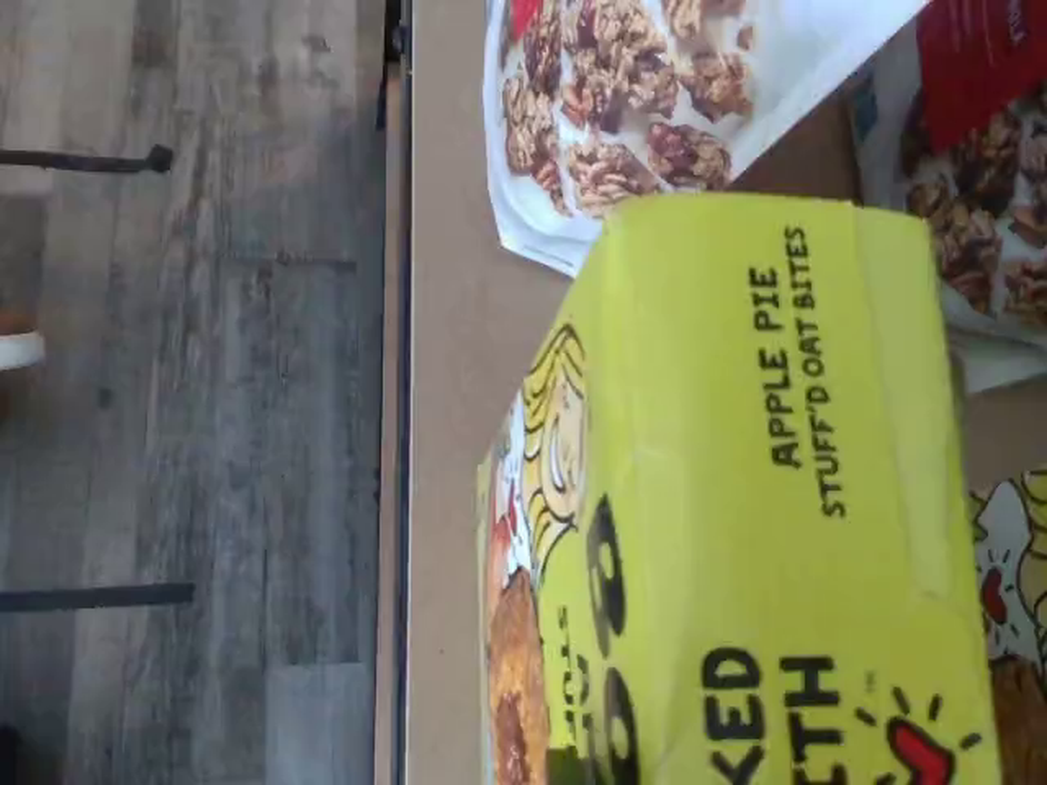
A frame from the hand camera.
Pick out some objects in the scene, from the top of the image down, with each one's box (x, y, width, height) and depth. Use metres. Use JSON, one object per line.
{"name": "white granola bag", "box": [483, 0, 443, 275], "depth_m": 0.240}
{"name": "white granola bag", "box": [851, 25, 196, 323], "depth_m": 0.272}

